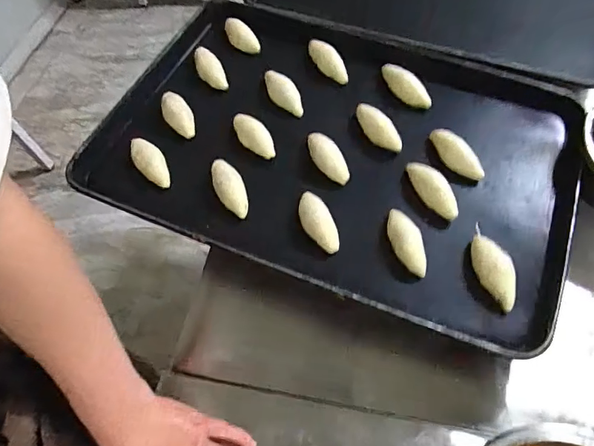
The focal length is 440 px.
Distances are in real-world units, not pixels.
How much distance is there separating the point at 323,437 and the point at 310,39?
0.55 metres

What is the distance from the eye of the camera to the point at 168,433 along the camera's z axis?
0.41 meters

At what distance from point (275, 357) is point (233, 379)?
0.05 metres

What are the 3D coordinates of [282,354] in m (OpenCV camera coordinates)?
(-0.016, 0.153, 0.519)

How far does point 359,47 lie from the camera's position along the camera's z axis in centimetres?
69.3

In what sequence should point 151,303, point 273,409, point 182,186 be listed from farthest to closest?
point 151,303
point 182,186
point 273,409

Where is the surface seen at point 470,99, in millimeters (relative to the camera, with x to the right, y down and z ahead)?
(263, -188, 662)

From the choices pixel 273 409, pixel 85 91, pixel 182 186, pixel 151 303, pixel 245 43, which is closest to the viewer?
pixel 273 409

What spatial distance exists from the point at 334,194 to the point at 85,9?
210.9 centimetres

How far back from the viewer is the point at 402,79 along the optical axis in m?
0.65

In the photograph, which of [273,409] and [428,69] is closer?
[273,409]

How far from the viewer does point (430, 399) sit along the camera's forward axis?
0.48 meters

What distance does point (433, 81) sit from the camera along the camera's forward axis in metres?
0.68

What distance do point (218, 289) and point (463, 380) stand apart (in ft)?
1.11

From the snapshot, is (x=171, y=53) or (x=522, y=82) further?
(x=171, y=53)

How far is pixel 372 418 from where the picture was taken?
473mm

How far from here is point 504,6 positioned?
1123mm

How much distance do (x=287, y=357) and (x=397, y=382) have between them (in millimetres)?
129

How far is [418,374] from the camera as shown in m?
0.50

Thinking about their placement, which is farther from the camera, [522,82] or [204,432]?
[522,82]

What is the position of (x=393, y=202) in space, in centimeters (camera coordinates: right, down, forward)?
(12.3, -2.6, 55.6)

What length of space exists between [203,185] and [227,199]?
0.10 metres

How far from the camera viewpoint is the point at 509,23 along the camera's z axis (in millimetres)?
1162
